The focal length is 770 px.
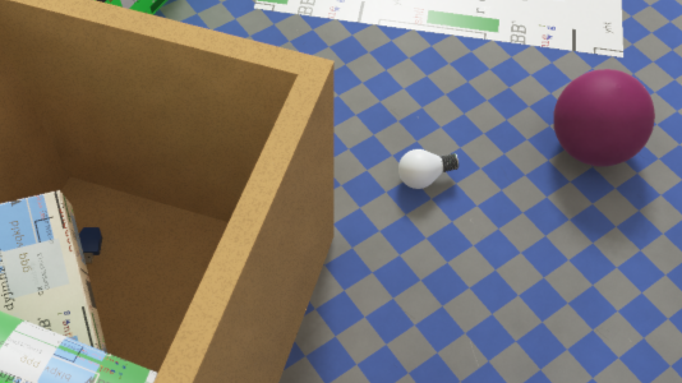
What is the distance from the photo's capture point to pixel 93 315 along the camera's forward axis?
0.398 m

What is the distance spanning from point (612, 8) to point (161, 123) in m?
0.395

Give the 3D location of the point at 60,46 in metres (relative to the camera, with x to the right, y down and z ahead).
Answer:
(-0.147, -0.076, 0.408)

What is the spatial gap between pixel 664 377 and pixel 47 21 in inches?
15.89

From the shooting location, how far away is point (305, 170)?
37.3 cm

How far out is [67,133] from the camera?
0.483 metres

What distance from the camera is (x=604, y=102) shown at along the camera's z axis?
1.623 ft

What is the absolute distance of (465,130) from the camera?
56.1 cm

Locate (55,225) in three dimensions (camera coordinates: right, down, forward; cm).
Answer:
(-14.3, 1.7, 38.8)

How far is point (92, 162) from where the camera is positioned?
505mm

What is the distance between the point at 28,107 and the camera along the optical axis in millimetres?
465

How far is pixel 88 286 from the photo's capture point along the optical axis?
409mm
